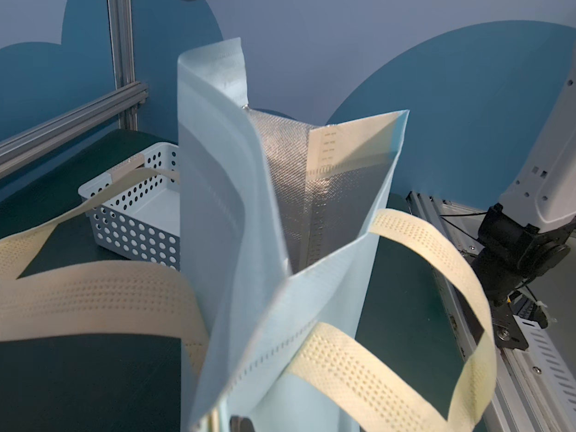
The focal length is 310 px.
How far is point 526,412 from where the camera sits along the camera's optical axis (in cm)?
39.3

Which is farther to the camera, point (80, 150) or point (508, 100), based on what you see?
point (508, 100)

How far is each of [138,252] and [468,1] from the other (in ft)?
2.225

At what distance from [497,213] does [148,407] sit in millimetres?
500

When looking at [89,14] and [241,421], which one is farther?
[89,14]

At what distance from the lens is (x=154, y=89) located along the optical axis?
70.4 cm

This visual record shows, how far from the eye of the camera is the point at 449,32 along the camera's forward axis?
0.650m

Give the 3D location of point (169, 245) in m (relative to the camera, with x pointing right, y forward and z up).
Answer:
(-0.151, 0.369, -0.036)

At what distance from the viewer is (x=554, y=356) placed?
48.4 centimetres

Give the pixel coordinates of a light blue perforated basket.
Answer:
(133, 216)

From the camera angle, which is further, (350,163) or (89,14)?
(89,14)

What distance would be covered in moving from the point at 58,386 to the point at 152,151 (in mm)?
338

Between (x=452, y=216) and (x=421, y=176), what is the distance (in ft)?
0.346

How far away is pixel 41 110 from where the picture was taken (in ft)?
1.609

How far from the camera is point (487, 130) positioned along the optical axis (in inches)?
28.52

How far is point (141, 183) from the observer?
472 millimetres

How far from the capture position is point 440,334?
44.9 cm

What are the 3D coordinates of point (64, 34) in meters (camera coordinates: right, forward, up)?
(-0.392, 0.511, 0.297)
